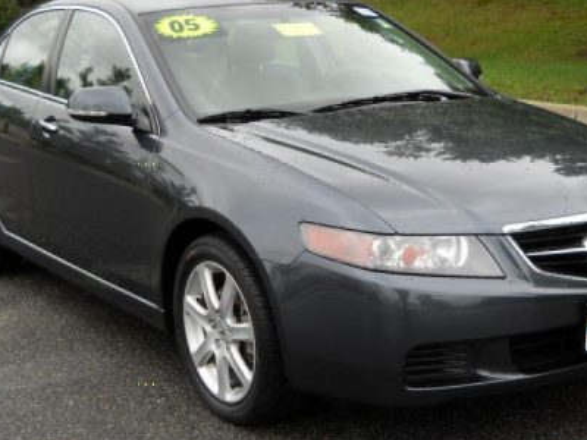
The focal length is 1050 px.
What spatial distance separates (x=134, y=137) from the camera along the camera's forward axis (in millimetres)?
4319

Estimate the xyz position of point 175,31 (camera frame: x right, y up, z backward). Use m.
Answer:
(-0.52, 0.83, -4.63)

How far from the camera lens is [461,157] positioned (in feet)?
12.4

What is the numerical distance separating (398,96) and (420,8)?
64.4ft

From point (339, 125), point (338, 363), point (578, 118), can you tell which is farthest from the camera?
point (578, 118)

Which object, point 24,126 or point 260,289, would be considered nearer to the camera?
point 260,289

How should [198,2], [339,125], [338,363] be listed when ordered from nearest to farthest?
[338,363] < [339,125] < [198,2]

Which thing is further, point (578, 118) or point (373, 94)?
point (578, 118)

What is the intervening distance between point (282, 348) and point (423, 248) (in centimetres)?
59

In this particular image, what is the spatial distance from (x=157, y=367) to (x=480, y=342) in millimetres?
1698

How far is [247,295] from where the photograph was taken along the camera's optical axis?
3.62 m

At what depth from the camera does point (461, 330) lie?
3.26 meters

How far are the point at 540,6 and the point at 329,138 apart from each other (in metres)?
18.5

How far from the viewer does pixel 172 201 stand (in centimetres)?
398

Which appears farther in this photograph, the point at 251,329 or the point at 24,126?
the point at 24,126

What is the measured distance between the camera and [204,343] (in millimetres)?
3960

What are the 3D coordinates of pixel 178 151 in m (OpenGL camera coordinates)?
(-0.44, 0.26, -4.06)

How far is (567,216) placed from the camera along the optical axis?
344 centimetres

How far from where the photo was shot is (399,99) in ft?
15.1

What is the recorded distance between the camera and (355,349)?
3328mm

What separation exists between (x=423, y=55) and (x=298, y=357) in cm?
219

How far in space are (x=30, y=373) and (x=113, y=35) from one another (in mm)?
1533

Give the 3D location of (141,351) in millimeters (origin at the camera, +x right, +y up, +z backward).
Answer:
(-679, -587, -4716)
